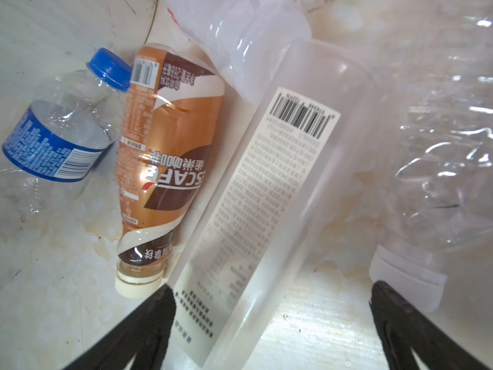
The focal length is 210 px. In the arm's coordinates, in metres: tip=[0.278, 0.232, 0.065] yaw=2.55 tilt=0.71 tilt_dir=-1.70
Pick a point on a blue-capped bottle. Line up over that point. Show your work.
Blue-capped bottle: at (68, 126)
Going straight down, the gripper lands at: (272, 290)
Offset right in the picture ≈ -0.175 m
Offset up in the picture ≈ 0.099 m
Picture right, in the arm's axes = (cos(yaw), sin(yaw)) = (cos(2.55), sin(2.55)) = (-0.830, 0.558)
Picture up, in the arm's axes = (-sin(yaw), cos(yaw)) = (-0.558, -0.830)
Move = offset right · picture right + offset up · picture up = -0.175 · (-0.830, 0.558) + 0.099 · (-0.558, -0.830) = (0.090, -0.180) m
Target = tip + move = (0.278, 0.232) + (0.090, -0.180) = (0.368, 0.052) m
Length of the move = √(0.090² + (-0.180)²) = 0.201 m
Lined up to begin with (within 0.02 m)? 0.201 ≥ 0.02, so no
